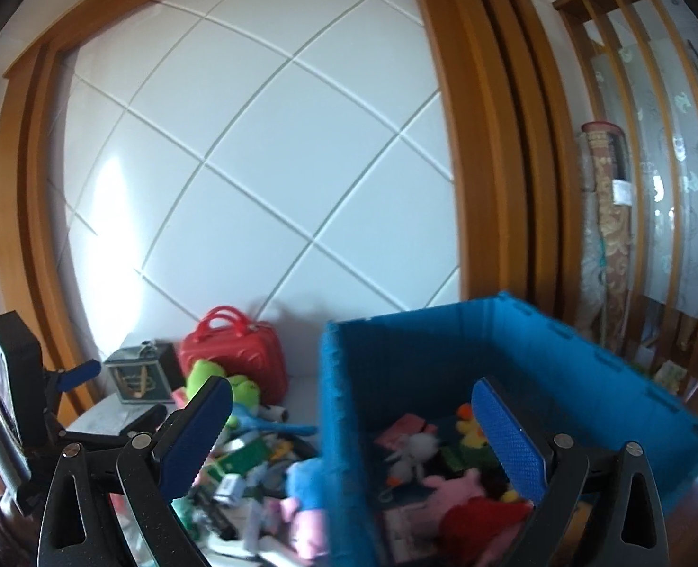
> Please tell me the depth of the spot at pixel [269, 85] as seen from the camera.
About 706 mm from the camera.
> Please tell me the depth of the spot at pixel [416, 226] as seen from the camera.
About 863 mm from the camera.
> Please tell me the depth of the spot at pixel [460, 317] as seen from the camera.
About 598 mm from the camera.
> Please tell me the depth of the spot at pixel [331, 372] as seen from the camera.
About 394 mm from the camera.
> Please tell me the depth of the spot at pixel [571, 357] as seen from the camera.
About 355 mm from the camera.
> Please tell me the depth of the spot at pixel [369, 220] as seen from the camera.
About 844 mm from the camera.
